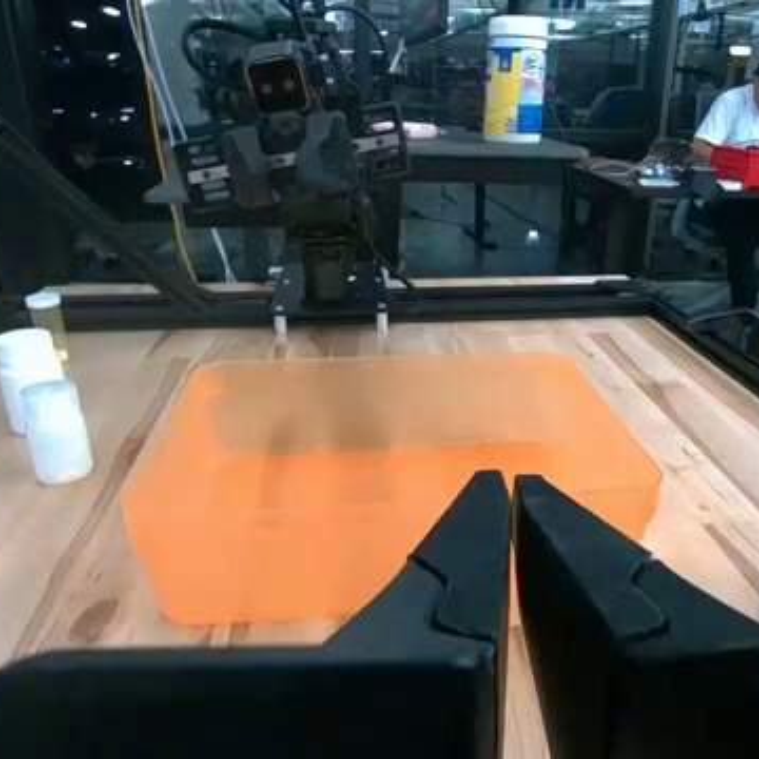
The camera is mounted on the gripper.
From the tips of the fingers, how far forward along the approach axis is the basket seen at <380, 475>, in inches? Roughly is fine. Answer: about 12 in
How far to the left or right of where the gripper is pointing is the basket seen at <380, 475>, in inches? Roughly is fine. Answer: left by 2 in
